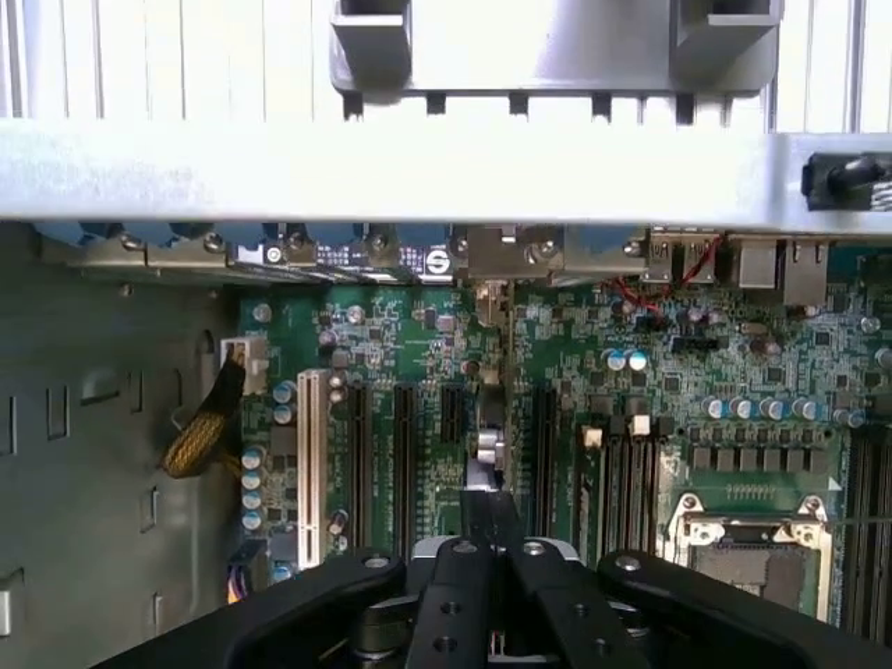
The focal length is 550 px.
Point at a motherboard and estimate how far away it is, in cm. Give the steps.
Location: (686, 424)
Edges: (243, 439), (875, 439)
Span in the image = 875 - 243 = 632 px
Physical span ≈ 28.3 cm
Depth = focal length × physical span / span in the image = 550 × 28.3 / 632 = 24.6 cm
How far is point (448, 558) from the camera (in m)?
0.105
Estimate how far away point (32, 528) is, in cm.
13.7
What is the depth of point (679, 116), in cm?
26.1
